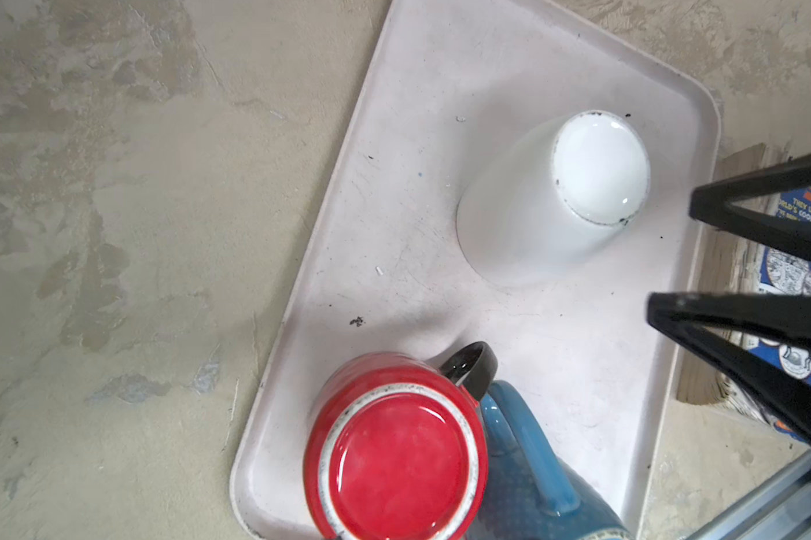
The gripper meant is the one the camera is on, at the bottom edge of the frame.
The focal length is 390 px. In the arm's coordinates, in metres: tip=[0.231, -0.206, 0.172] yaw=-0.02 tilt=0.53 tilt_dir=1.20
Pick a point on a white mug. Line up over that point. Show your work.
White mug: pixel (557, 196)
Where the gripper would land: (394, 433)
Offset right in the image ~ 0.071 m
Offset up in the image ~ 0.097 m
Image right, in the arm's axes = (cos(yaw), sin(yaw)) = (cos(-0.02), sin(-0.02)) = (1.000, -0.020)
Image up, in the arm's axes = (-sin(yaw), cos(yaw)) = (0.020, 1.000)
Move = offset right * image right + offset up * image up = 0.071 * (1.000, -0.020) + 0.097 * (0.020, 1.000) = (0.073, 0.096) m
Goal = tip + move = (0.231, -0.206) + (0.073, 0.096) = (0.304, -0.110) m
Length of the move = sqrt(0.073**2 + 0.096**2) = 0.121 m
Lined up before the move (within 0.02 m)? 0.121 >= 0.02, so no
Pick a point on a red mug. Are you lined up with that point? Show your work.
Red mug: pixel (395, 451)
Where the gripper would land: (394, 433)
Offset right in the image ~ 0.000 m
Offset up in the image ~ -0.008 m
Image right, in the arm's axes = (cos(yaw), sin(yaw)) = (cos(-0.02), sin(-0.02)) = (1.000, -0.020)
Image up, in the arm's axes = (-sin(yaw), cos(yaw)) = (0.020, 1.000)
Move = offset right * image right + offset up * image up = 0.000 * (1.000, -0.020) + (-0.008) * (0.020, 1.000) = (0.000, -0.008) m
Goal = tip + move = (0.231, -0.206) + (0.000, -0.008) = (0.231, -0.214) m
Length of the move = sqrt(0.000**2 + (-0.008)**2) = 0.008 m
Lined up (within 0.02 m)? 0.008 < 0.02, so yes
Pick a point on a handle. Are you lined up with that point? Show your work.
Handle: pixel (553, 485)
Where the gripper would land: (394, 433)
Offset right in the image ~ 0.075 m
Offset up in the image ~ -0.027 m
Image right, in the arm's axes = (cos(yaw), sin(yaw)) = (cos(-0.02), sin(-0.02)) = (1.000, -0.020)
Image up, in the arm's axes = (-sin(yaw), cos(yaw)) = (0.020, 1.000)
Move = offset right * image right + offset up * image up = 0.075 * (1.000, -0.020) + (-0.027) * (0.020, 1.000) = (0.074, -0.029) m
Goal = tip + move = (0.231, -0.206) + (0.074, -0.029) = (0.305, -0.235) m
Length of the move = sqrt(0.074**2 + (-0.029)**2) = 0.079 m
Lined up (within 0.02 m)? 0.079 >= 0.02, so no
